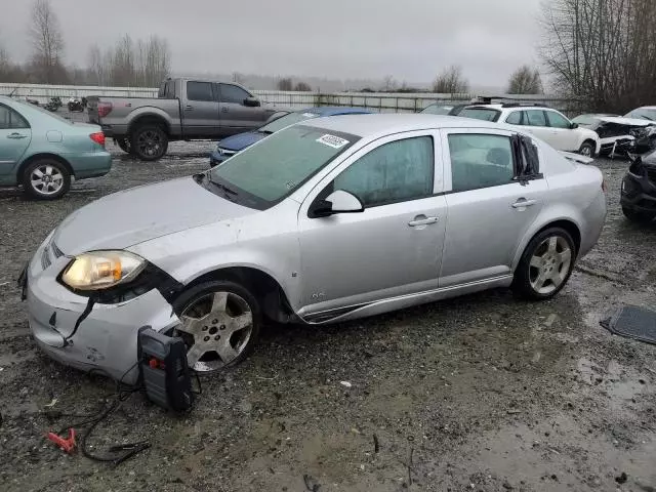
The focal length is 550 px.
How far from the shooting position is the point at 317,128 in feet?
14.3

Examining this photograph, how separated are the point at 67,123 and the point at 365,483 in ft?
24.8

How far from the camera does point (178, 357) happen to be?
282 centimetres

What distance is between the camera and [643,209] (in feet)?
24.6

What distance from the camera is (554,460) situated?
280cm

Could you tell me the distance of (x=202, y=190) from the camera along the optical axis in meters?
4.02

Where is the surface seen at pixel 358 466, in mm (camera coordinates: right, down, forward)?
(148, 1079, 2686)

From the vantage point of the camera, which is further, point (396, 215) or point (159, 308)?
point (396, 215)

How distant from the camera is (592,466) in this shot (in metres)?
2.78

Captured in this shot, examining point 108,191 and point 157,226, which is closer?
point 157,226

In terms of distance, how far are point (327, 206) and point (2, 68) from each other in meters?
66.4

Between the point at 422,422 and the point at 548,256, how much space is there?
7.62ft

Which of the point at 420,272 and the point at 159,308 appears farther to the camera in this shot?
the point at 420,272

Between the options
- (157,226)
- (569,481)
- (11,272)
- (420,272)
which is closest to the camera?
(569,481)

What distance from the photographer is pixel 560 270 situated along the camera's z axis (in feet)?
15.9

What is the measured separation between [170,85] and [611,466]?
1306 centimetres

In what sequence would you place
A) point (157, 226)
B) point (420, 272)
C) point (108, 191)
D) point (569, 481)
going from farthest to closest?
point (108, 191)
point (420, 272)
point (157, 226)
point (569, 481)

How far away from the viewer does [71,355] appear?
310 centimetres

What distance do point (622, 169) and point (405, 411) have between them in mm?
13756

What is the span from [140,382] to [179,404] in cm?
33

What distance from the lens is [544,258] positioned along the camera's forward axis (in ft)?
15.4

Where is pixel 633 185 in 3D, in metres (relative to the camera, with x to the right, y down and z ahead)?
(4.27, -0.85, 7.67)

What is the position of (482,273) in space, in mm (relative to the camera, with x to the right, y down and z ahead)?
(1220, 215, 4348)
